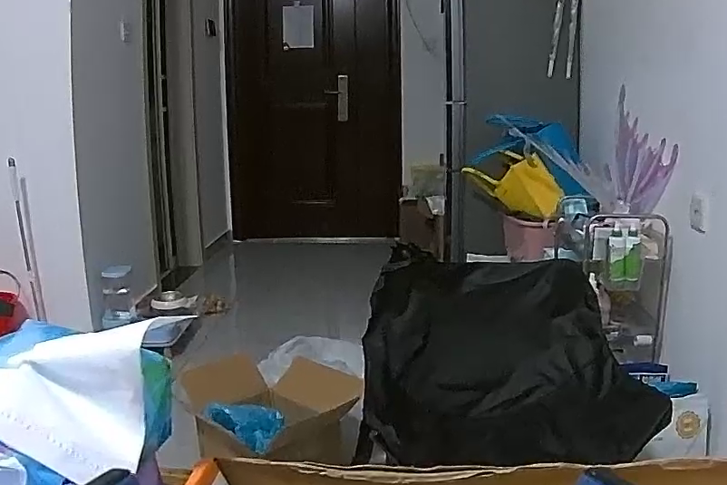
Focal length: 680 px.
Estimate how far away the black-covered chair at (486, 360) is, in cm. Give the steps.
Real span ≈ 52.8 cm
Edges: (362, 352), (629, 370)
Span in the image = √((629 − 362)² + (370 − 352)²) = 268 px
Distance = focal length × real span ÷ span in the image = 680 × 52.8 ÷ 268 = 134.0 cm
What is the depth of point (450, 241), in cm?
300.5
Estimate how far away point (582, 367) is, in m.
1.327
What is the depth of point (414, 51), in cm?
435.0
